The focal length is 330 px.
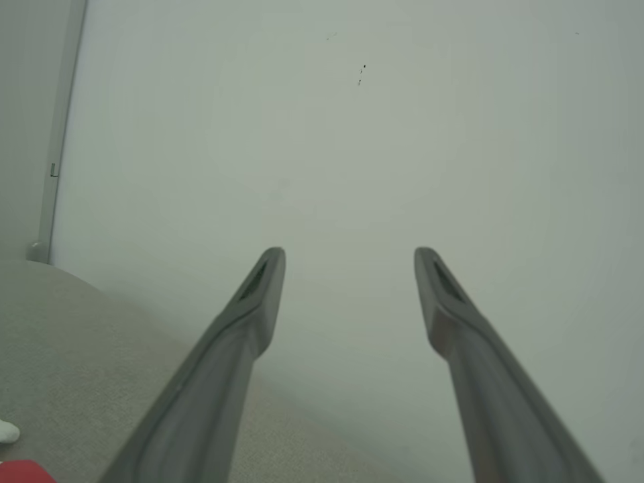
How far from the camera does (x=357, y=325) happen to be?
0.613m

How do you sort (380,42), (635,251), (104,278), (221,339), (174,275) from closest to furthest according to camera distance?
1. (221,339)
2. (635,251)
3. (380,42)
4. (174,275)
5. (104,278)

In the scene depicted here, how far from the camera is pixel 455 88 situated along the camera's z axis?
1.670 ft

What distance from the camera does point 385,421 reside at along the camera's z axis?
60.7 cm

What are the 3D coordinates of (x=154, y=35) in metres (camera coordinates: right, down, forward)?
(-0.386, -0.477, 0.761)

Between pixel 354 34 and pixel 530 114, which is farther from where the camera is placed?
pixel 354 34

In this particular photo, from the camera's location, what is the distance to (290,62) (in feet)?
2.054

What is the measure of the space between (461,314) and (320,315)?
0.580 m

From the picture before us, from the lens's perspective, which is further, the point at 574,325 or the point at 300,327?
the point at 300,327

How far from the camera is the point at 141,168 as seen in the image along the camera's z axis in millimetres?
816

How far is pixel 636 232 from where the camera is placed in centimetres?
42.5

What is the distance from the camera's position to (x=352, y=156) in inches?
23.26

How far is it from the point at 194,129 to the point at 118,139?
0.254 m

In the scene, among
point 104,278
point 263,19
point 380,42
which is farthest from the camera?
point 104,278

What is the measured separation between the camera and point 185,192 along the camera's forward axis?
763 mm

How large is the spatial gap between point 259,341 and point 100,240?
3.317ft

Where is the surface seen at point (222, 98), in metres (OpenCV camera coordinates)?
(-0.209, -0.301, 0.698)

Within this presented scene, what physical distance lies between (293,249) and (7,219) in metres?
0.766

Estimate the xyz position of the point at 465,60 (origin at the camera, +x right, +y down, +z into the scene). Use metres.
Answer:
(0.230, -0.291, 0.500)

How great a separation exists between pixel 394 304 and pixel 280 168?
0.343 m

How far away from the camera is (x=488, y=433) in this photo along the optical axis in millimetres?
59

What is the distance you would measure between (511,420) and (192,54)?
0.859 metres

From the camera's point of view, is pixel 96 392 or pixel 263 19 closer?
pixel 96 392
